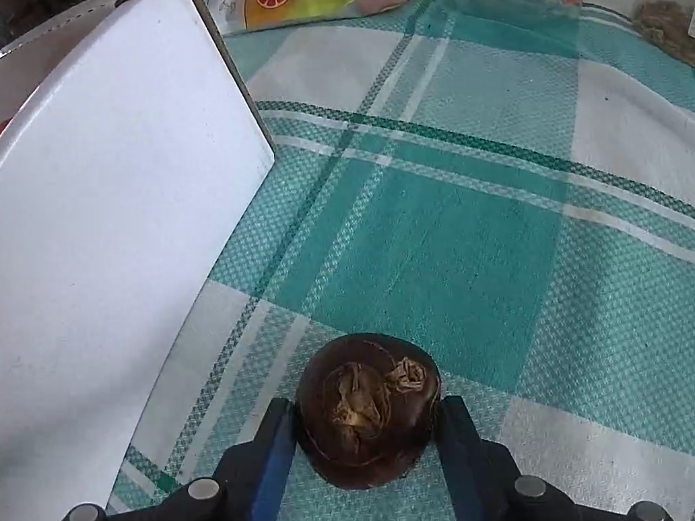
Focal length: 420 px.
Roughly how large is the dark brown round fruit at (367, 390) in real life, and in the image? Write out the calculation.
Physical span ≈ 4.4 cm
Endpoints: (350, 488), (378, 335)
Span in the image = sqrt((378 - 350)^2 + (488 - 335)^2) = 156 px
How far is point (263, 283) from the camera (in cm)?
15.1
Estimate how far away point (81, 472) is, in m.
0.11
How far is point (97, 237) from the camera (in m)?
0.10
